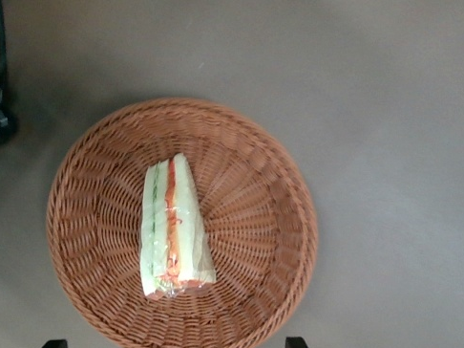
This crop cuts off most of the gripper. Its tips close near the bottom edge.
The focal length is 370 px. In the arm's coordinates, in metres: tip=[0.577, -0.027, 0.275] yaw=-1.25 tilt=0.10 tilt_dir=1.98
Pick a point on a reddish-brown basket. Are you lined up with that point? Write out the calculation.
Reddish-brown basket: at (253, 300)
Where the gripper would land: (239, 224)
Offset right in the image ≈ 0.017 m
Offset up in the image ≈ -0.093 m
Image right, in the arm's axes = (cos(yaw), sin(yaw)) = (cos(-1.25), sin(-1.25)) = (0.315, -0.949)
Image up, in the arm's axes = (-sin(yaw), cos(yaw)) = (0.949, 0.315)
Move = offset right * image right + offset up * image up = 0.017 * (0.315, -0.949) + (-0.093) * (0.949, 0.315) = (-0.083, -0.045) m
Target = tip + move = (0.577, -0.027) + (-0.083, -0.045) = (0.494, -0.072) m
Distance to move = sqrt((-0.083)^2 + (-0.045)^2) = 0.094 m
Lined up (within 0.02 m)? 0.094 >= 0.02, so no
